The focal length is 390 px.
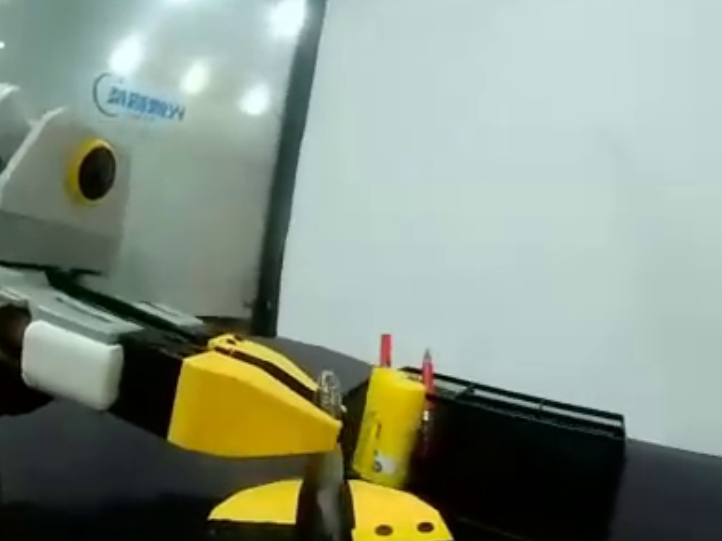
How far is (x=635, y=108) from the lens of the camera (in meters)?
0.508

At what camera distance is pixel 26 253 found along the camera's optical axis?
4.26 inches

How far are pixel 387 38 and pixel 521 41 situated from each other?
36.2 centimetres

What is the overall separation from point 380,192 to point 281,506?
80.1 cm

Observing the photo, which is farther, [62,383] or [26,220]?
[26,220]

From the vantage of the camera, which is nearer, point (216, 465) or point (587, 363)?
point (216, 465)

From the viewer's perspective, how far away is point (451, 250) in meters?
0.724

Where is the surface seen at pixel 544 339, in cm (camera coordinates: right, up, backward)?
(30.3, -10.8, -59.2)

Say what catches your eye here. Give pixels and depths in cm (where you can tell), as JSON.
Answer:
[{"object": "glue stick", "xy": [389, 422], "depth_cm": 26.1}, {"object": "glass wall", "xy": [21, 41]}, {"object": "holder", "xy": [533, 450], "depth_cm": 25.5}, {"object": "dark pen", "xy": [322, 506]}]

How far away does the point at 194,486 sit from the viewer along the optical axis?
254 mm

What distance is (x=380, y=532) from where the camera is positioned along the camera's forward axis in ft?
0.245

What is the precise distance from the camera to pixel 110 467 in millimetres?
240

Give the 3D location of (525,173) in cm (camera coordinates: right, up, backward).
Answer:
(29.1, 17.3, -64.0)

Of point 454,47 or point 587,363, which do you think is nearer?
point 587,363

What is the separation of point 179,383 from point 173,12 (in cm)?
103.6

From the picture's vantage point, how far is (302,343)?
3.123 feet

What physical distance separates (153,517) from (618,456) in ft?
1.079

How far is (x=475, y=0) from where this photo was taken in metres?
0.716
